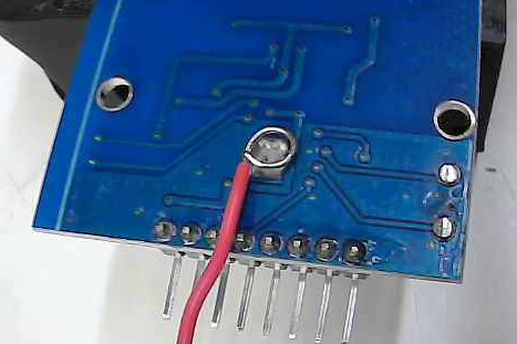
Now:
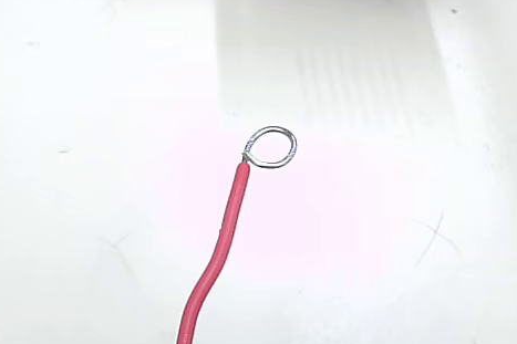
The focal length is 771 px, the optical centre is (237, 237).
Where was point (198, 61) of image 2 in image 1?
[83, 316]
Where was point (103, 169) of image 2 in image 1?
out of view
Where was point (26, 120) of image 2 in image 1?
out of view
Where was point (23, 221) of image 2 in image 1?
out of view
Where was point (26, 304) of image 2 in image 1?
out of view
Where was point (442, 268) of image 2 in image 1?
out of view
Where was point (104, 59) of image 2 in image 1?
out of view
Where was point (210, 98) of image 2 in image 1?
out of view
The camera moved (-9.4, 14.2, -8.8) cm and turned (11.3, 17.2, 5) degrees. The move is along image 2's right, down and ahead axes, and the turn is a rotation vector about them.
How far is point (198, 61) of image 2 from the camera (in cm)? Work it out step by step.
Match in image 1: (83, 316)
Lens distortion: too large to triangulate
Depth by eye ≈ 28.7 cm
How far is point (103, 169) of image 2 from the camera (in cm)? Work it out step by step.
Match in image 1: out of view, so can't triangulate
Depth by eye ≈ 26.5 cm
